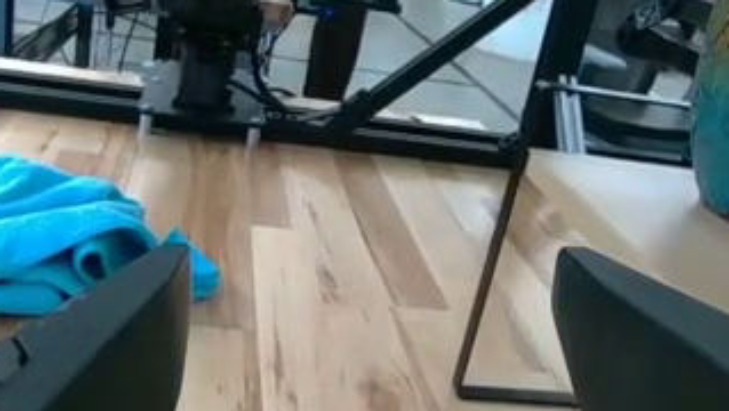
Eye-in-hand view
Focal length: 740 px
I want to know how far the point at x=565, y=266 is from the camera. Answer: about 107mm
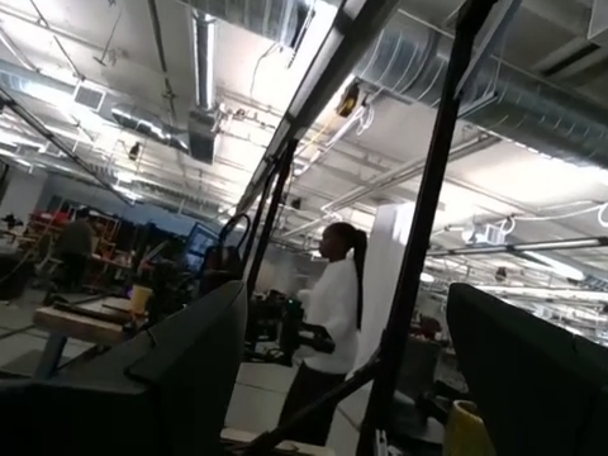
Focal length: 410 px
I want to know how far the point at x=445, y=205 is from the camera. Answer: about 5475mm
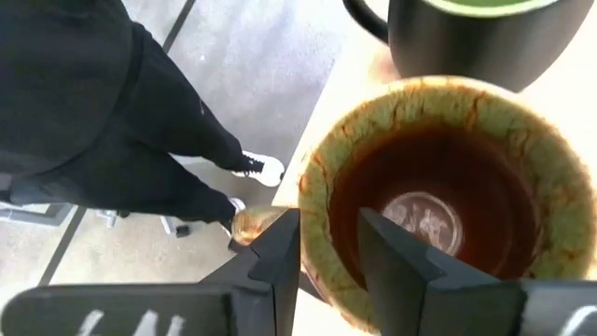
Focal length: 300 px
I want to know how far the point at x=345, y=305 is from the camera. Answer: about 107mm
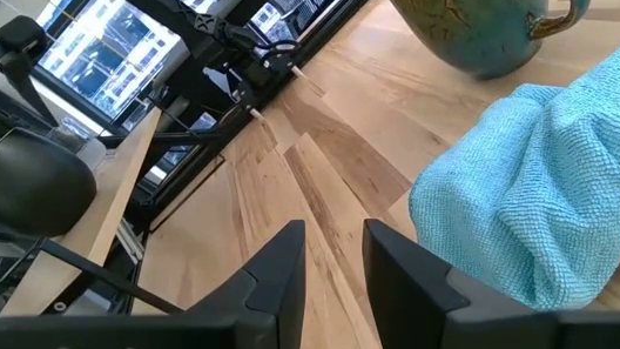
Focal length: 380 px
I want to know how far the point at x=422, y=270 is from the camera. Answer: about 75mm
